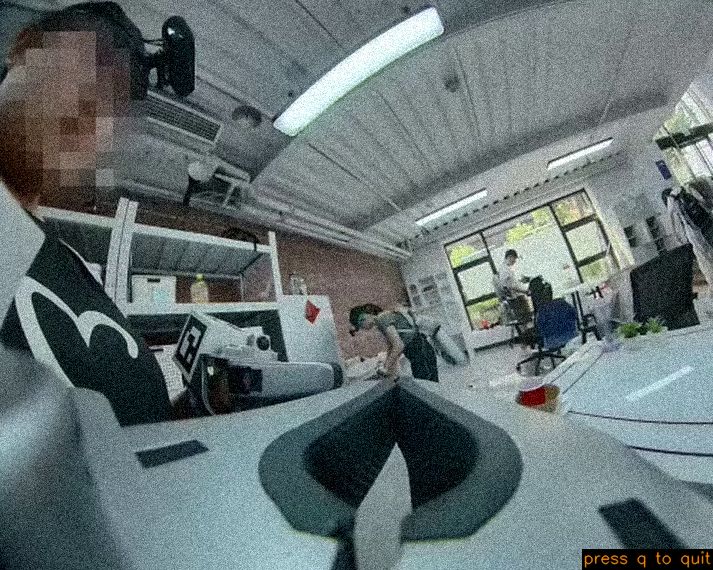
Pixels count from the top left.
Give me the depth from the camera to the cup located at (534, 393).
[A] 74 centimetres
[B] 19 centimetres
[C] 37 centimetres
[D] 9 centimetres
C
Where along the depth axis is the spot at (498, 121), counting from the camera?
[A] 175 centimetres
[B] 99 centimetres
A
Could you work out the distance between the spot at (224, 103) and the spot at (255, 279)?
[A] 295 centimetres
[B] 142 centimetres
B
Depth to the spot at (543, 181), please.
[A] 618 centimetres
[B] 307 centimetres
B
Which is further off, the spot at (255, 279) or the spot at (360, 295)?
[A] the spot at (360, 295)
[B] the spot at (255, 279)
A
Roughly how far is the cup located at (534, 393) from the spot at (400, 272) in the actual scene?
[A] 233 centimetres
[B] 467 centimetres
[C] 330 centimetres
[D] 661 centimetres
B
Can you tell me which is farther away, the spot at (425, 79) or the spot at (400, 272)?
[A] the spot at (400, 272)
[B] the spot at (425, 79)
A
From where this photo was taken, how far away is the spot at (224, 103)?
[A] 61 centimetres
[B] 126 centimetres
B
